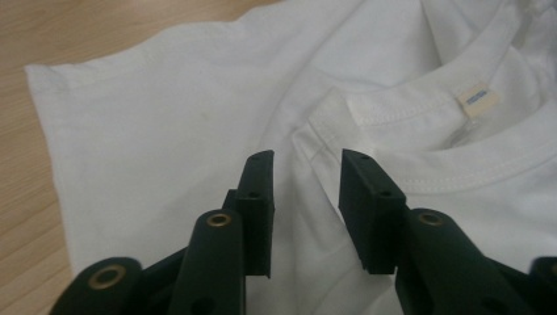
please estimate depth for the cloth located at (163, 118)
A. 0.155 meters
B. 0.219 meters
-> A
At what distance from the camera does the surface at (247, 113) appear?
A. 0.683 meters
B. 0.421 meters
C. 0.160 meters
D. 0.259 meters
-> C
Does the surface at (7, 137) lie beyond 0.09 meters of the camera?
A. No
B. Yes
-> B
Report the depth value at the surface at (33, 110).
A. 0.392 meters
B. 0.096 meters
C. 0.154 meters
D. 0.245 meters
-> C
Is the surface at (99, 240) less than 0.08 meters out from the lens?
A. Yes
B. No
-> B
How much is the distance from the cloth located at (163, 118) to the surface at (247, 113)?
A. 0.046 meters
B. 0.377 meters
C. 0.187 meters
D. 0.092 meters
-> A
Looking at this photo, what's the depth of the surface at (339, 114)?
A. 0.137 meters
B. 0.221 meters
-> A
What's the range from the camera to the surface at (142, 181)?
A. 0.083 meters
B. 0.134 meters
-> B
